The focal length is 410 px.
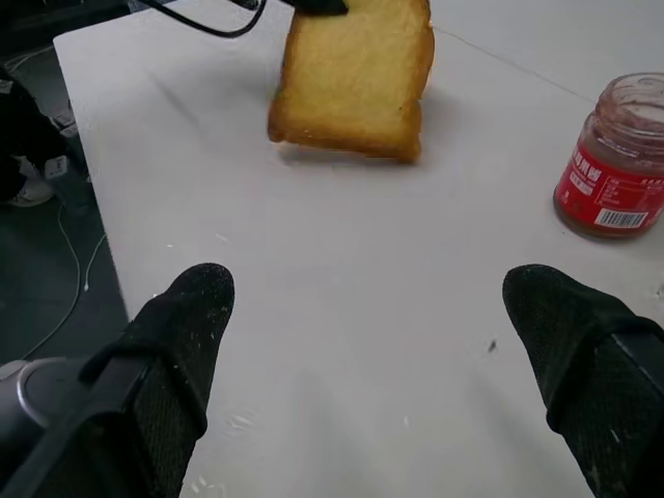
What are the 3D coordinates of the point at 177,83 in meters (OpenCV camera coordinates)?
(-0.162, -0.181, 0.442)

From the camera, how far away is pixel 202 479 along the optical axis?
0.183 m

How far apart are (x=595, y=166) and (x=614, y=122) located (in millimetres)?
25

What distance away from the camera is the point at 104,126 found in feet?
1.334

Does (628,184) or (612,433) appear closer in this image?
(612,433)

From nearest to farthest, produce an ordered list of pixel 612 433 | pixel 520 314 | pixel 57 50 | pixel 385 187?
pixel 612 433, pixel 520 314, pixel 385 187, pixel 57 50

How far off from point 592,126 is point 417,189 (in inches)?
4.28

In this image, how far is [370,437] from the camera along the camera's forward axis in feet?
0.618

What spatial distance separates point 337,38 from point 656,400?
1.069 feet

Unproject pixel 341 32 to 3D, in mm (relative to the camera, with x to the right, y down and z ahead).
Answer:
(12, -171, 321)

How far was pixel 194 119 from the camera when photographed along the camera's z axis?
0.389 meters

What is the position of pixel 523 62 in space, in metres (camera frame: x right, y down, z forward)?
(0.193, -0.183, 0.397)

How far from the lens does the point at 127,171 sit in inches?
13.89

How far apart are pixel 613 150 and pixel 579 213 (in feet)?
0.140

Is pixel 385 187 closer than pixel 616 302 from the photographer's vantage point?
No

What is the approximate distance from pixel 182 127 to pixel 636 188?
356 millimetres

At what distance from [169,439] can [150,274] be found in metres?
0.226

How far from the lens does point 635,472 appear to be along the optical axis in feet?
0.200

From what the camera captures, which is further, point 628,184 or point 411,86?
point 411,86

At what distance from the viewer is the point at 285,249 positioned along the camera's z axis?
0.265 m

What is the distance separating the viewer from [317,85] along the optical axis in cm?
31.7

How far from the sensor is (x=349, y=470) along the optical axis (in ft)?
0.590

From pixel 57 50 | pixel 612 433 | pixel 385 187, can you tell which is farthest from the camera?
pixel 57 50
